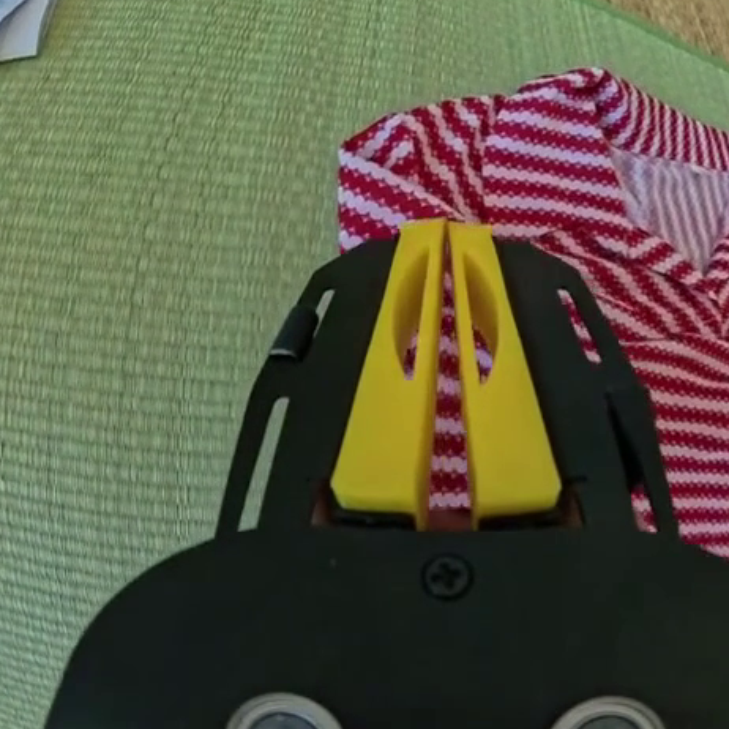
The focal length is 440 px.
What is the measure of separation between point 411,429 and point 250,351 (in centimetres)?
15.6

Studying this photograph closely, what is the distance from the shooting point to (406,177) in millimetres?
228

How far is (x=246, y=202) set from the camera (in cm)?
22.1

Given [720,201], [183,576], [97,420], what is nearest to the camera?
[183,576]

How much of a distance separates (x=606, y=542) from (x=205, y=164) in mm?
238

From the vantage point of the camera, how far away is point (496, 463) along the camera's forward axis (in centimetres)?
7.1

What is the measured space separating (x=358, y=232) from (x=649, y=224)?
8.33 inches

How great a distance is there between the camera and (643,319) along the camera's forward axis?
0.254 m

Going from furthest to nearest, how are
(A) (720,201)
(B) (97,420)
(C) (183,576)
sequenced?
1. (A) (720,201)
2. (B) (97,420)
3. (C) (183,576)

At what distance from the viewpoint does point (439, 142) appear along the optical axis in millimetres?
236

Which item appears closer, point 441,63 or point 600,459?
point 600,459

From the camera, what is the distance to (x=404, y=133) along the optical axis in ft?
0.751

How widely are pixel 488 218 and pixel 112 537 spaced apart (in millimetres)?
268

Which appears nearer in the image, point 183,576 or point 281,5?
point 183,576

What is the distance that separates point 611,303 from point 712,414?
114 mm

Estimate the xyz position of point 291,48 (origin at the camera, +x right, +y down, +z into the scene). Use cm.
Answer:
(-5.4, -18.7, 22.6)

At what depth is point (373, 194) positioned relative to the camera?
0.220m

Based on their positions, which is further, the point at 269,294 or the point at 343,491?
the point at 269,294

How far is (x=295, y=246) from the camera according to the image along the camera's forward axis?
225mm

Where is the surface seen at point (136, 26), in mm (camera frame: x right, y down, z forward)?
(-156, -193, 207)

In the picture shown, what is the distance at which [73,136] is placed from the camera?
0.202 m

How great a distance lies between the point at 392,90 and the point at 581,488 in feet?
0.832

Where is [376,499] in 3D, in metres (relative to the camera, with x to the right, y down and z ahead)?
(0.001, 0.022, 0.071)
